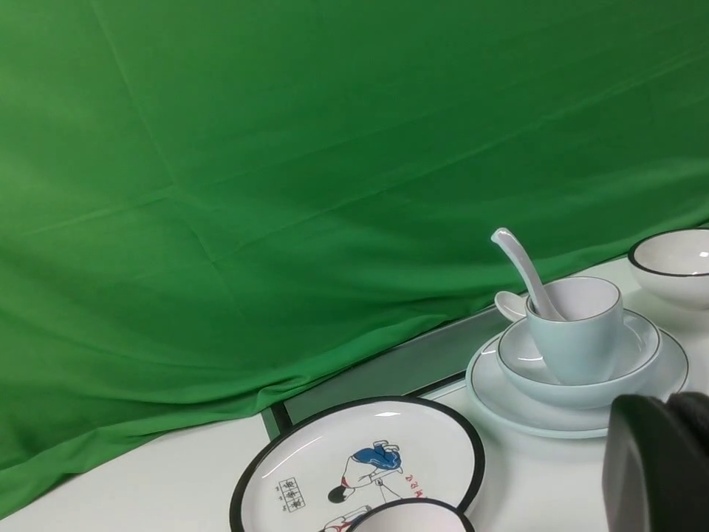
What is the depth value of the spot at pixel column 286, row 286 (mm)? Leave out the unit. 654
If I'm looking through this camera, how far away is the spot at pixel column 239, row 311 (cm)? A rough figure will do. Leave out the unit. 65
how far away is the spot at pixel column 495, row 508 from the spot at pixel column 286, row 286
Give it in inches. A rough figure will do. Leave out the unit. 12
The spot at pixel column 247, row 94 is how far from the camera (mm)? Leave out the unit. 598
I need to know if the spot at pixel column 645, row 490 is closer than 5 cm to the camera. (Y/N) N
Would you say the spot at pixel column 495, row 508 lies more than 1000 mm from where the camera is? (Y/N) N
